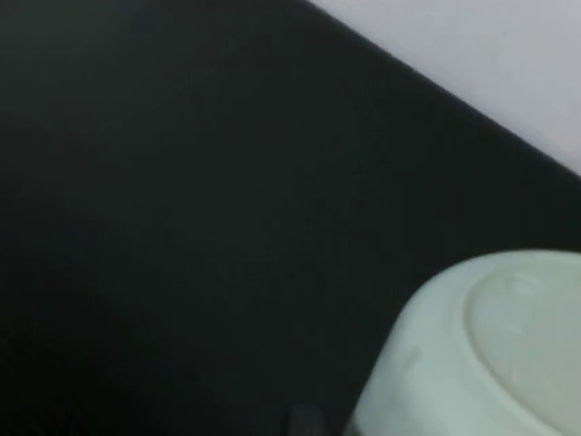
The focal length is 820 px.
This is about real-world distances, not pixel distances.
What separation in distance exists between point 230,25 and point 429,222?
0.191m

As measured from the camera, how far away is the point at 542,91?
419mm

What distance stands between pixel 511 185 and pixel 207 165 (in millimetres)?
152

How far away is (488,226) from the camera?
39.5cm

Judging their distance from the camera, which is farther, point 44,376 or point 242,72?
point 242,72

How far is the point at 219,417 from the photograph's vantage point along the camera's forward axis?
0.329m

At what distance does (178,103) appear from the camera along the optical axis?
46.1 centimetres

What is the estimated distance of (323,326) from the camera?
0.358 metres

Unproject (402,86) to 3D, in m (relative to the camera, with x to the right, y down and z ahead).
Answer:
(0.061, -0.073, 0.463)

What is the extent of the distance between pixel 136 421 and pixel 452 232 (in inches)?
6.70

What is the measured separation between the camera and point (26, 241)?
0.395 meters

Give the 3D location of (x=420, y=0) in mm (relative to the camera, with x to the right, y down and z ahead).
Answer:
(68, -116, 449)

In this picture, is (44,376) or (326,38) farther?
(326,38)

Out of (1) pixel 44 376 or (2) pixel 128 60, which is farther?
(2) pixel 128 60

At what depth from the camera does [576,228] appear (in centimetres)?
39.3

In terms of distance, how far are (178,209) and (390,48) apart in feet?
0.546

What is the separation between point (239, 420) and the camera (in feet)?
1.075

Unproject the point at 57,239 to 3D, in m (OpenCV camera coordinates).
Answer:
(-0.114, 0.011, 0.395)

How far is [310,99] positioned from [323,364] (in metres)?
0.171

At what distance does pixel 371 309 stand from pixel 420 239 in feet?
0.154

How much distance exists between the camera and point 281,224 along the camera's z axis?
0.398 metres
